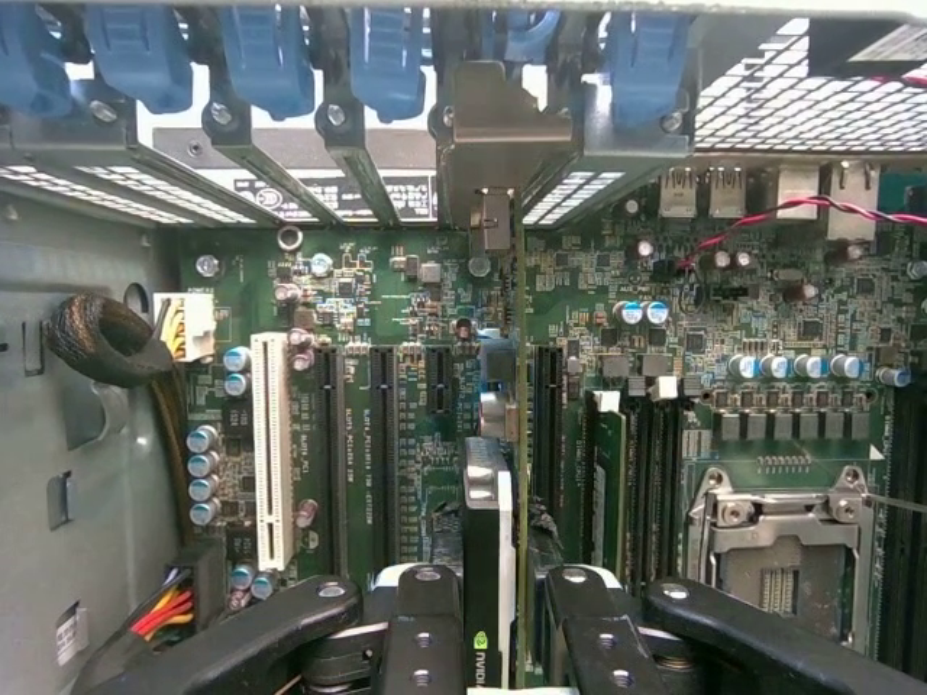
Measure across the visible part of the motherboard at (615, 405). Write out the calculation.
True span ≈ 26.5 cm
Endpoints: (216, 359), (891, 437)
Apparent span = √((891 − 216)² + (437 − 359)²) = 679 px
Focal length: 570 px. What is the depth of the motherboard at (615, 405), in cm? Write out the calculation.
Depth = focal length × true span / apparent span = 570 × 26.5 / 679 = 22.2 cm
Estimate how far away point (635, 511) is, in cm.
22.1
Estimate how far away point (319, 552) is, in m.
0.220
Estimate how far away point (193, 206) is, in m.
0.164
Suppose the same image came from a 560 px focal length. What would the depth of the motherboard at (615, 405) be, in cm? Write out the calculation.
Depth = focal length × true span / apparent span = 560 × 26.5 / 679 = 21.9 cm
